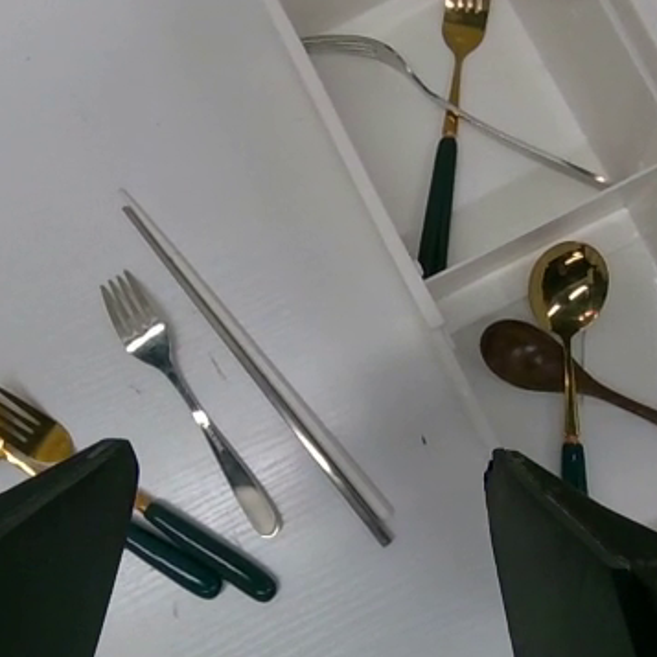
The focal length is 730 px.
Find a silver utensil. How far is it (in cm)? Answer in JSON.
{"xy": [341, 470], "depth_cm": 38.3}
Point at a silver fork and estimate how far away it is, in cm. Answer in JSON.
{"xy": [144, 335], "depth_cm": 38.4}
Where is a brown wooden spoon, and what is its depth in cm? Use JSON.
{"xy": [521, 354], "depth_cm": 36.4}
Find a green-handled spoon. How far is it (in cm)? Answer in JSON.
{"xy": [569, 276], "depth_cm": 35.0}
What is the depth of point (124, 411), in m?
0.393
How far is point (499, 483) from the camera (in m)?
0.139
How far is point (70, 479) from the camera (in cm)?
11.9
